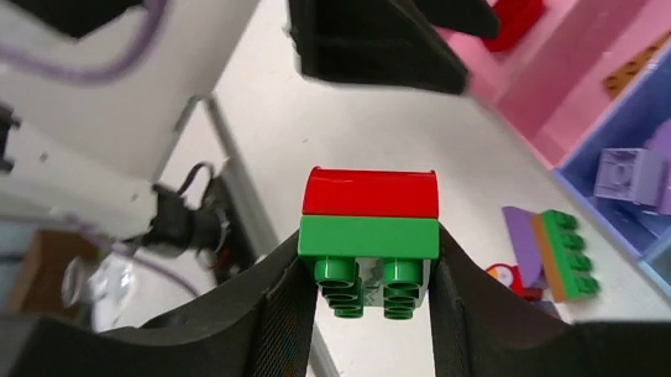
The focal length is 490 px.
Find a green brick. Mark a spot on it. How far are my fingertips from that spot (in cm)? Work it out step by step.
Where the fingertips would meet: pixel (375, 231), depth ≈ 14.9 cm
Green brick: pixel (347, 237), depth ≈ 11.0 cm
Forward = object depth - fingertip depth = 11.0 - 14.9 = -3.9 cm
Right of the fingertips ≈ -0.5 cm
Down from the fingertips ≈ -0.3 cm
Distance = √(forward² + right² + down²) = √((-3.9)² + (-0.5)² + (-0.3)²) = 3.9 cm
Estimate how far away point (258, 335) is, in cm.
7.7
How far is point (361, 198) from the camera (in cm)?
11.4
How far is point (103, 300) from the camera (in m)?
1.041
